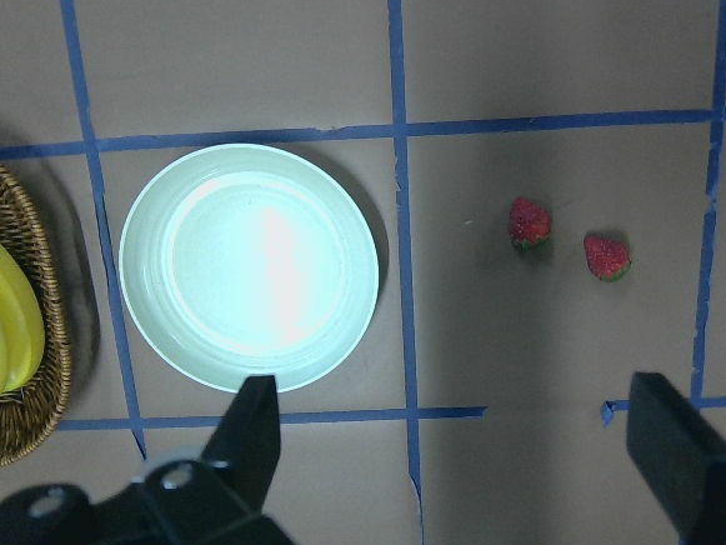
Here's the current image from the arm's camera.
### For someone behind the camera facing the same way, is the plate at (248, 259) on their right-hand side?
No.

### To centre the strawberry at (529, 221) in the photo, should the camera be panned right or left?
Right.

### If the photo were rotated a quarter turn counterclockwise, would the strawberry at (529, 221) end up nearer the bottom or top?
Top.

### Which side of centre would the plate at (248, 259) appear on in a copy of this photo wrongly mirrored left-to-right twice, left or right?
Left.

